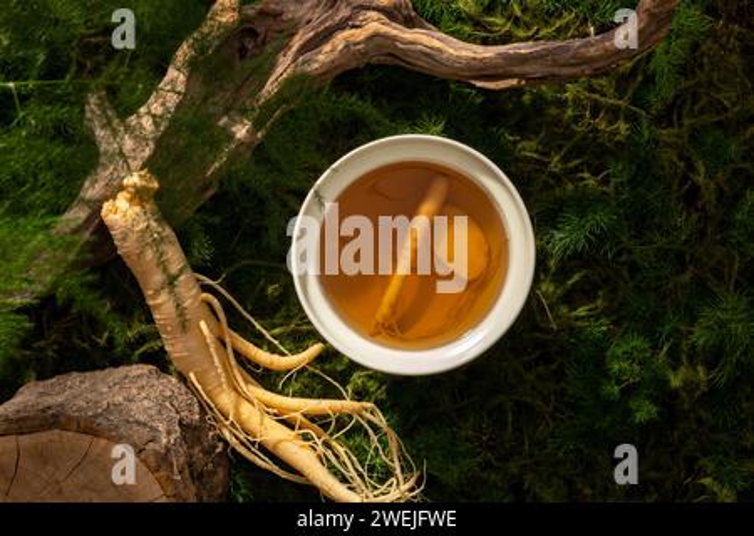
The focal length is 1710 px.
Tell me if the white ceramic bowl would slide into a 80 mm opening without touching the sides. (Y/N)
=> N
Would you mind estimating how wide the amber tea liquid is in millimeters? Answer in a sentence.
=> I'd estimate 90 mm.
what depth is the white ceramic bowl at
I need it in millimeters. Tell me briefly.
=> Somewhere near 802 mm.
